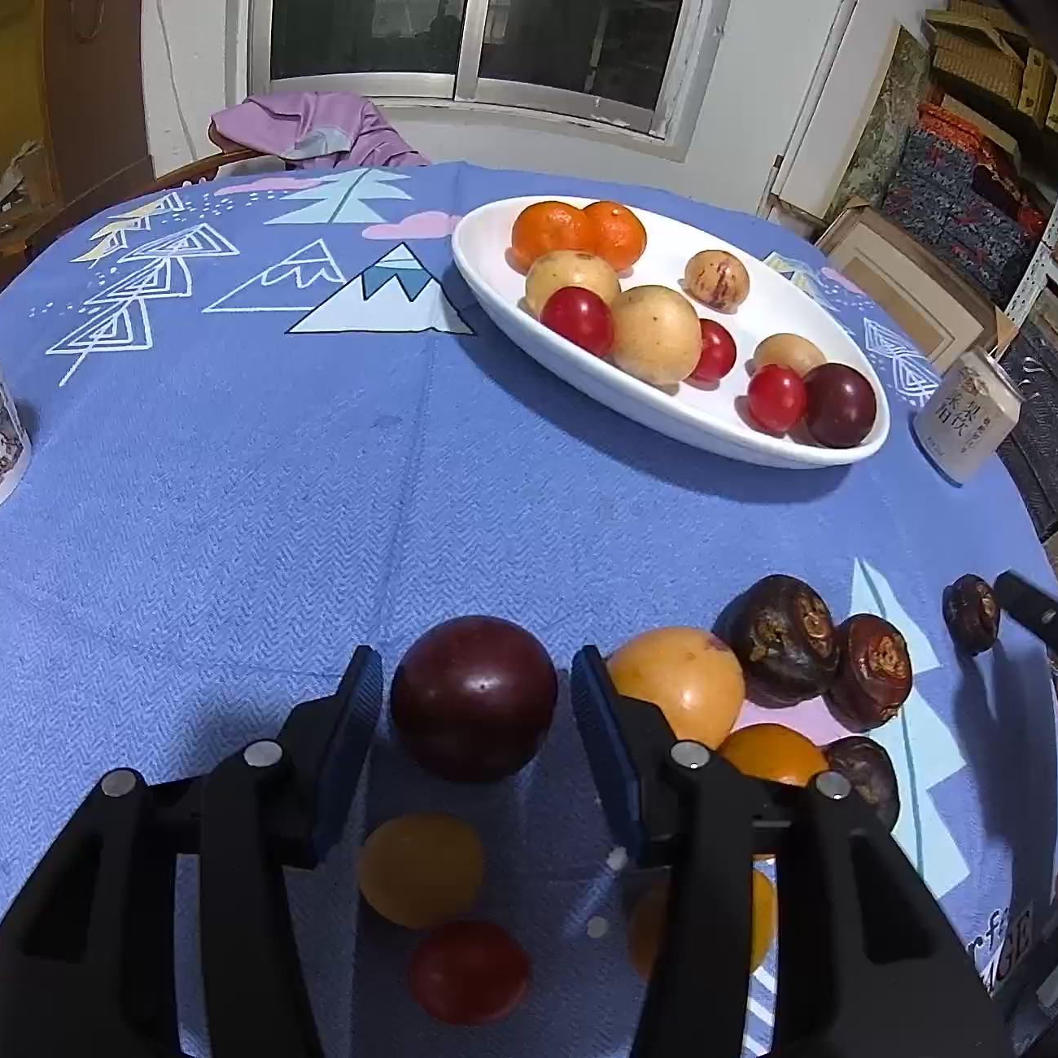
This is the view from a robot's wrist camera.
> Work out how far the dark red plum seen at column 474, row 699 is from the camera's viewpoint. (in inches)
approximately 3.9 in
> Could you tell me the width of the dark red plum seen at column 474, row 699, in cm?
approximately 3.7 cm
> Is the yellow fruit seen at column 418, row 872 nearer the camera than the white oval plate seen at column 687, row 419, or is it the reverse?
the yellow fruit
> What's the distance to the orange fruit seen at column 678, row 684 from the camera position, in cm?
approximately 10.8 cm
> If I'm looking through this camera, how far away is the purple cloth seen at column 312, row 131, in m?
approximately 0.672 m
